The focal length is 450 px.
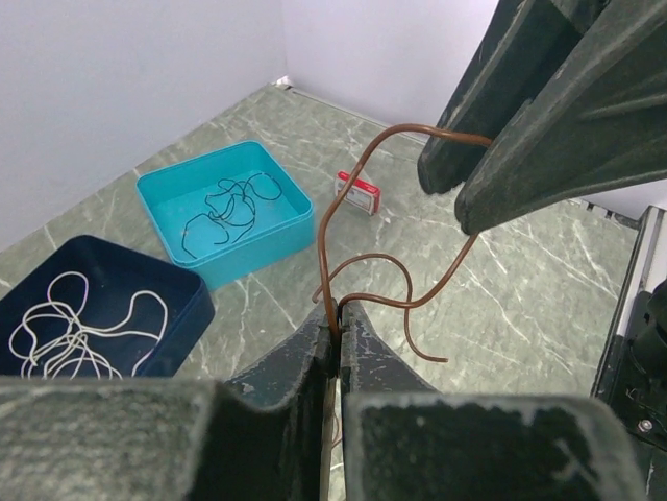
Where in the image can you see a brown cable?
[322,261]

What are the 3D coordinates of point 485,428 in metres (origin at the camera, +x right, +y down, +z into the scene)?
(0.011, 0.013, 0.032)

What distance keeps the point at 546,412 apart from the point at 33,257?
0.695 m

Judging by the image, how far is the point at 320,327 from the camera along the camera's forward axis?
113 mm

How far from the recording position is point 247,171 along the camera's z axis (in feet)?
2.302

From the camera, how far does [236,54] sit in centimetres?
79.8

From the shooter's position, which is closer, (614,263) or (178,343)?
(178,343)

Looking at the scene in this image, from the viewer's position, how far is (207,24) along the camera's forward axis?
0.723 meters

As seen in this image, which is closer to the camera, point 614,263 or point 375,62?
point 614,263

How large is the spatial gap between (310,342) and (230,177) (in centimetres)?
62.5

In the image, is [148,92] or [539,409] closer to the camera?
[539,409]

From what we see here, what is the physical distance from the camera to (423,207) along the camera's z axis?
663 mm

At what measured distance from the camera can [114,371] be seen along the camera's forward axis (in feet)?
1.603

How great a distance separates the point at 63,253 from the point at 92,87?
23.5cm

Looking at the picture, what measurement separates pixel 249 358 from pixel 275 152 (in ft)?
1.216

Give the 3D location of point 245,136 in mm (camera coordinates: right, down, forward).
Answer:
(-149, -194, 779)

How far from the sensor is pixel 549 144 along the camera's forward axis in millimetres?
96

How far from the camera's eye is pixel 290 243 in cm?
58.9
